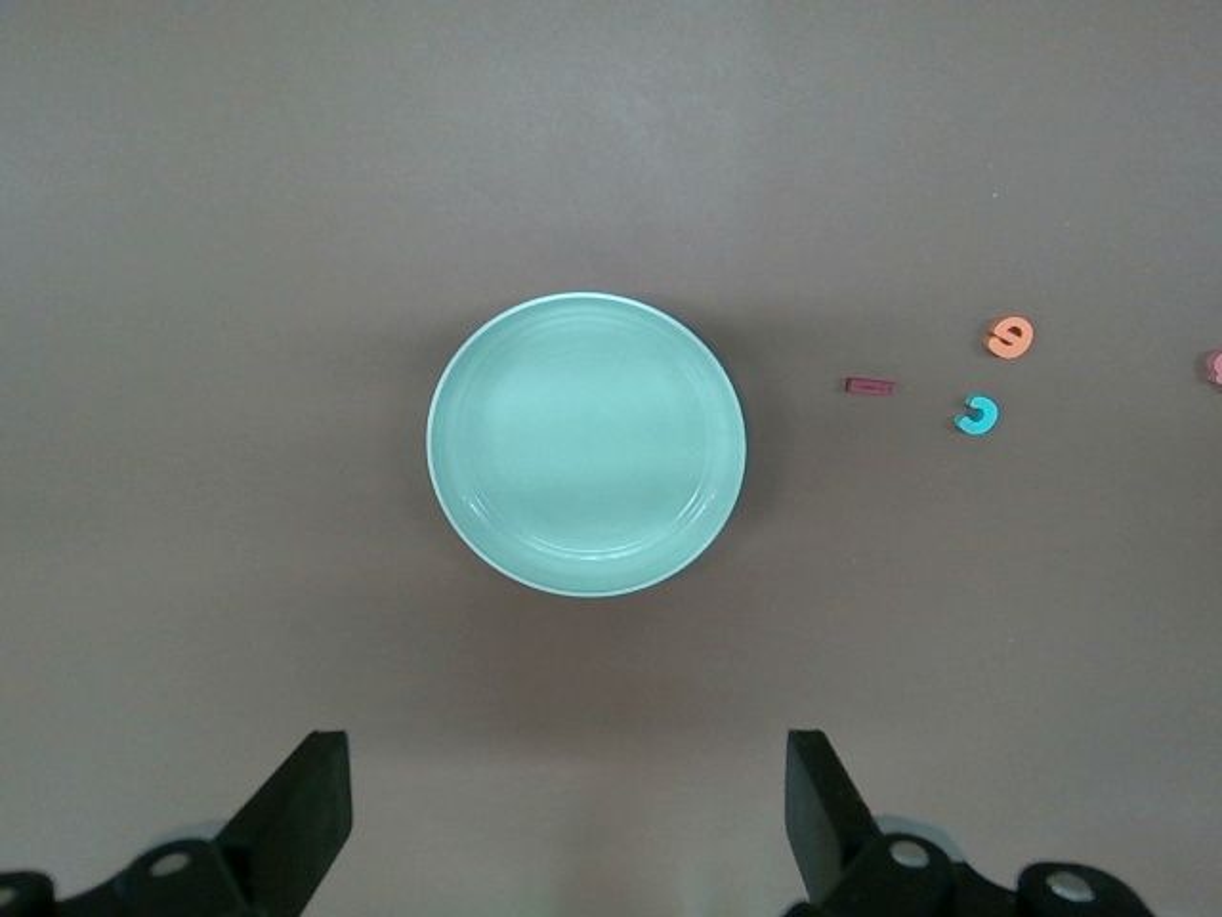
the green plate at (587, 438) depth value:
0.476 metres.
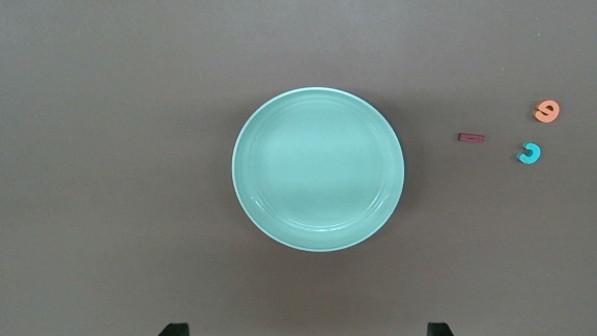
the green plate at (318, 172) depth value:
0.481 metres.
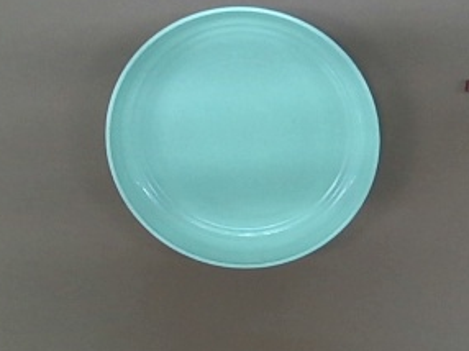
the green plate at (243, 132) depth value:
0.476 metres.
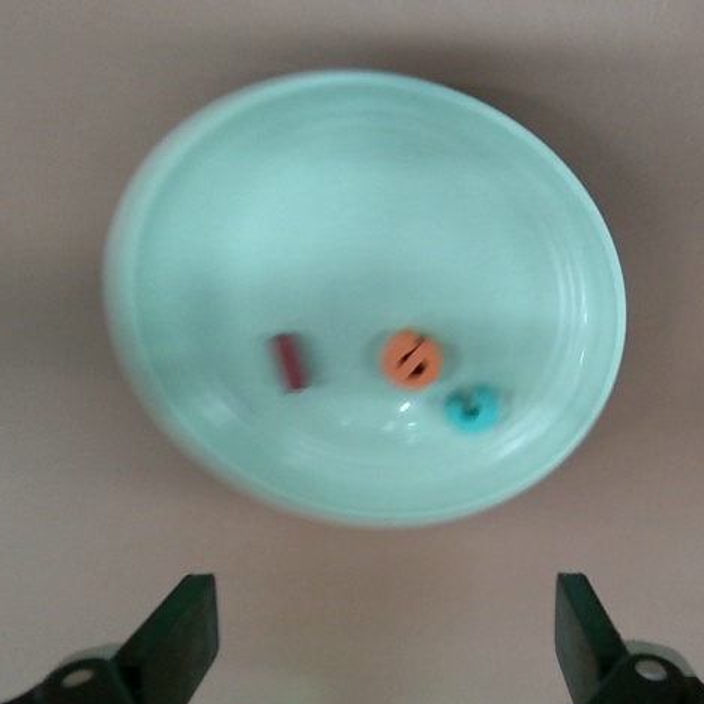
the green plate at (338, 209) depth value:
0.218 metres.
